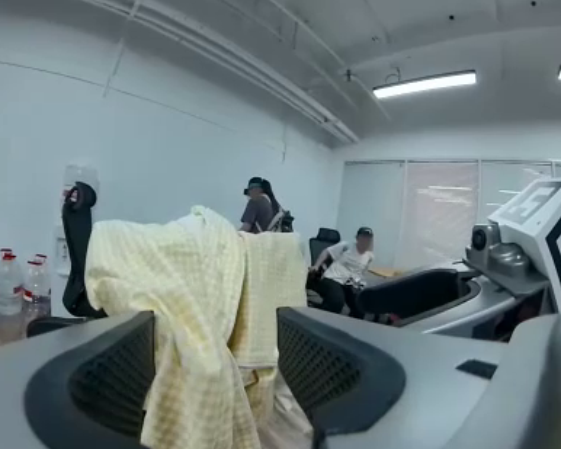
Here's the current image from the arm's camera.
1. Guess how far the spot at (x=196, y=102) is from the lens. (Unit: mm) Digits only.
2058
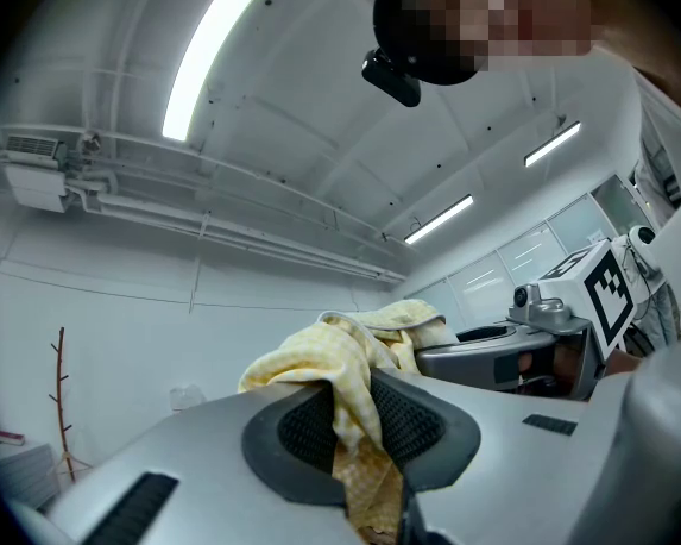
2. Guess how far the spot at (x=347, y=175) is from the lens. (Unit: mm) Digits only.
2563
